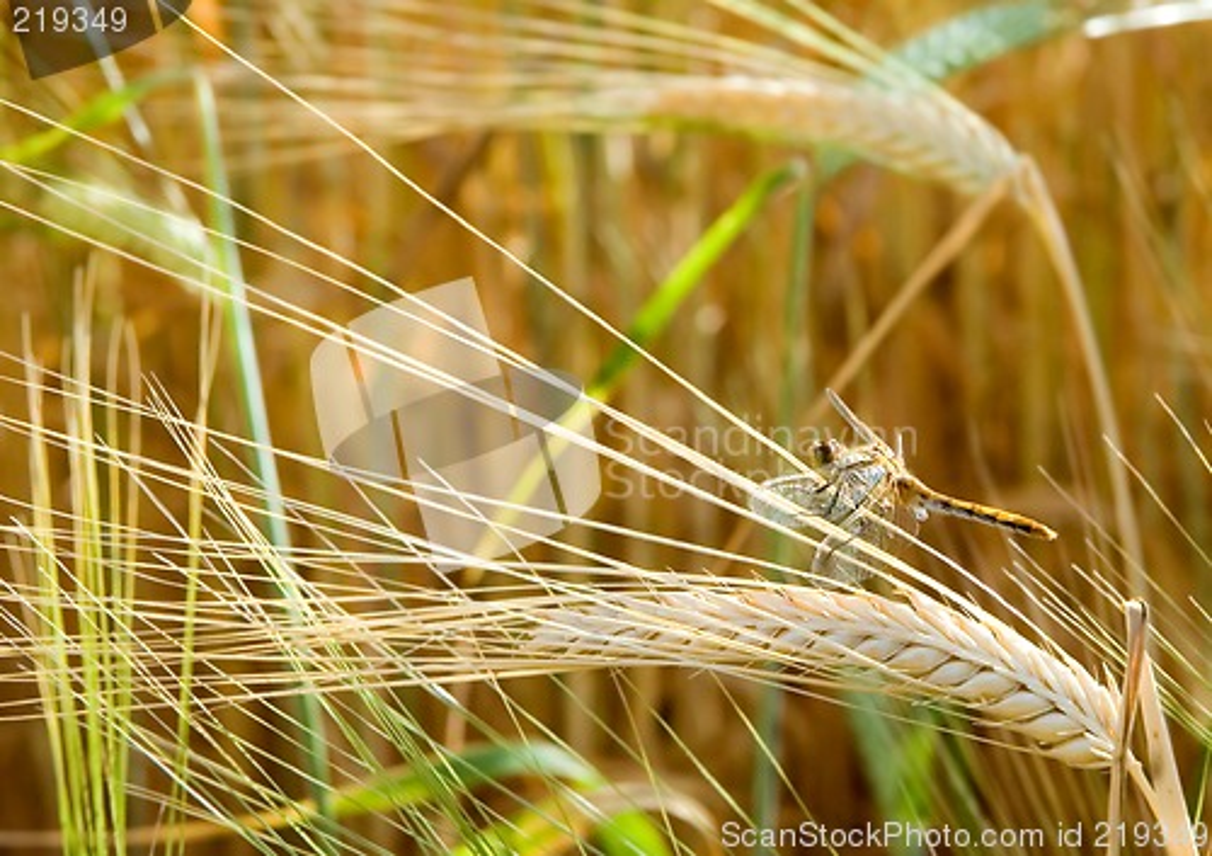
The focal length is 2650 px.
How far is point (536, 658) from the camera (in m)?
0.338
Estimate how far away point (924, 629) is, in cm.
34.0
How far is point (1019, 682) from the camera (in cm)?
34.0
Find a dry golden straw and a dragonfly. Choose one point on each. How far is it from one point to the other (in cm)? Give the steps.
Dry golden straw: pixel (854, 646), depth ≈ 33.8 cm
Dragonfly: pixel (866, 498), depth ≈ 38.9 cm
Gap across the image ≈ 1.9 cm
Depth gap = 38.9 - 33.8 = 5.1 cm
Distance = √(gap across the image² + depth gap²) = √(1.9² + 5.1²) = 5.4 cm
